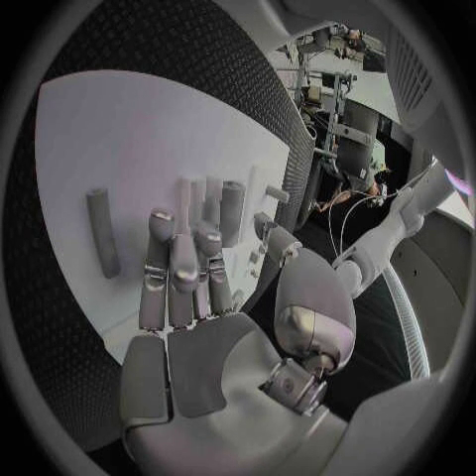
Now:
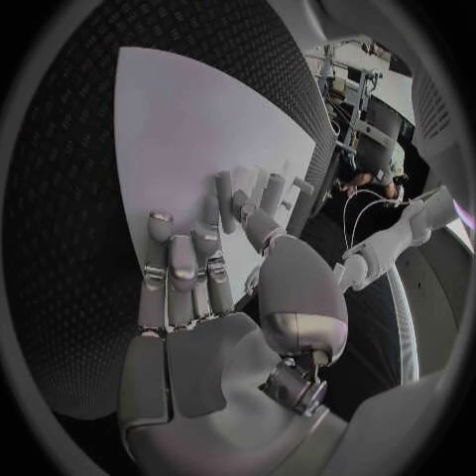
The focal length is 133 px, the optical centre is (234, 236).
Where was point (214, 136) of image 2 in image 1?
[143, 146]
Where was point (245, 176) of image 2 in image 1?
[192, 188]
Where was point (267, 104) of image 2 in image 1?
[214, 103]
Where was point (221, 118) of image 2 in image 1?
[150, 124]
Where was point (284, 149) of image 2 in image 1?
[247, 154]
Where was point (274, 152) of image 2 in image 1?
[233, 158]
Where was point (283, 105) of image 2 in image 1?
[238, 104]
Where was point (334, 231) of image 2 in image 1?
[323, 238]
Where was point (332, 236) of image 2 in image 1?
[321, 243]
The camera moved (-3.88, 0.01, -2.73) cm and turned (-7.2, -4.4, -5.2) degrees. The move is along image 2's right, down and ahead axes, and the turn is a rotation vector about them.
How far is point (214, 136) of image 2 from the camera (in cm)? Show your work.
Same point in image 1: (143, 146)
Lens distortion: too large to triangulate
Estimated depth ≈ 10.0 cm
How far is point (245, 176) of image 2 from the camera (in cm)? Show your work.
Same point in image 1: (192, 188)
Lens distortion: too large to triangulate
Estimated depth ≈ 14.3 cm
